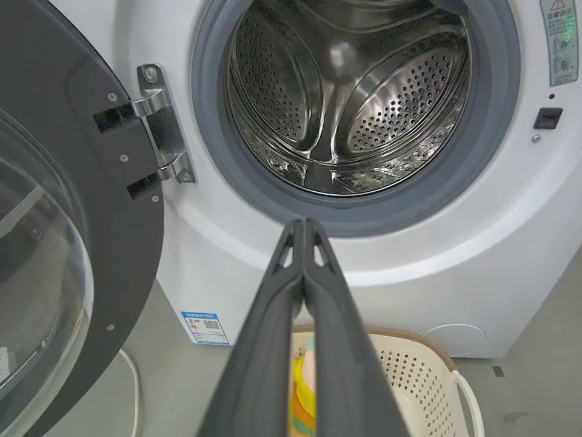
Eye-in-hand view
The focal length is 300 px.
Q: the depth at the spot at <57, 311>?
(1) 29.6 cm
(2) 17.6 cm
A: 1
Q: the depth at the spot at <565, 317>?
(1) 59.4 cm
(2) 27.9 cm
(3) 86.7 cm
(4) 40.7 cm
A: 1
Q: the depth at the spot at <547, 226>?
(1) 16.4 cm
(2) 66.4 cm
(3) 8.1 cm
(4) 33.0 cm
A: 4
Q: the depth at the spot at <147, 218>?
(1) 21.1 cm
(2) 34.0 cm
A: 2
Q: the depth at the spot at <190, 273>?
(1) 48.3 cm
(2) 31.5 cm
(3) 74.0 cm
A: 1
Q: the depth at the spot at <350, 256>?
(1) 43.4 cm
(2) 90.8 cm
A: 1
